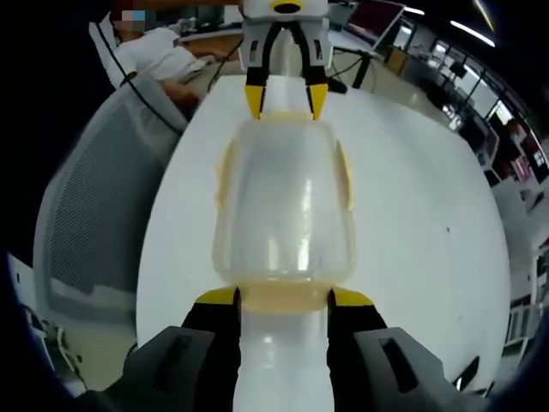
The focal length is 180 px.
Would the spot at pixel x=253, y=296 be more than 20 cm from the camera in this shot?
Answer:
No
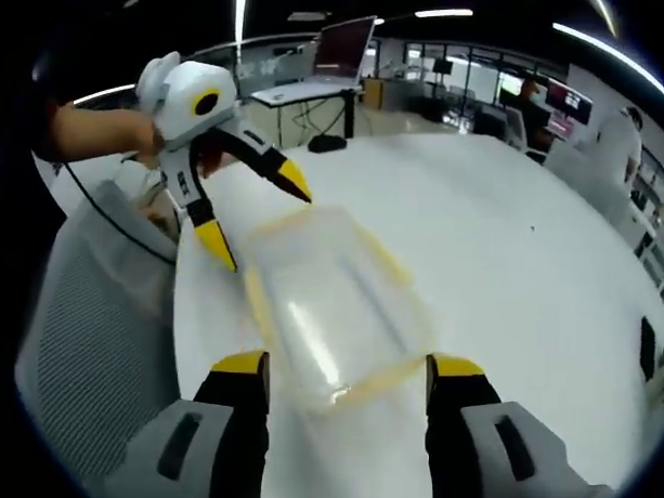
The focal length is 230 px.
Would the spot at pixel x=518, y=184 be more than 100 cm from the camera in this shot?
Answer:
No
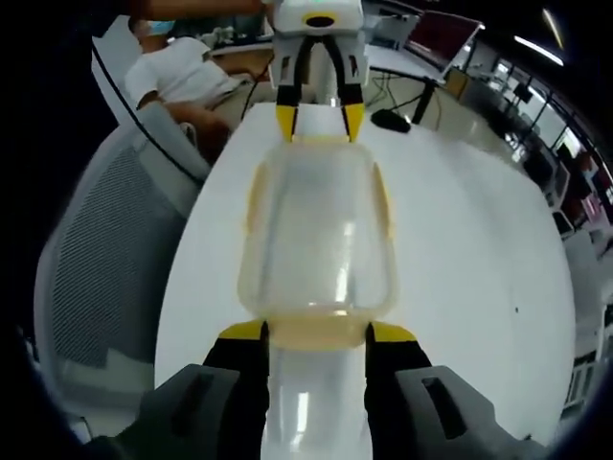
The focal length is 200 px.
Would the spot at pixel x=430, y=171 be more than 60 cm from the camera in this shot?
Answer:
No
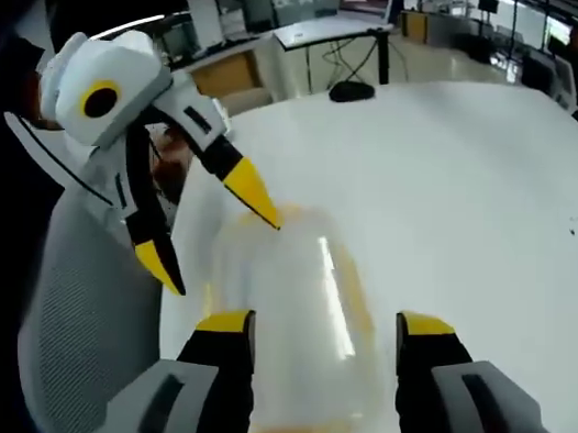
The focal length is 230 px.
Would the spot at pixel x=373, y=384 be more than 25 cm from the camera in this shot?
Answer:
No
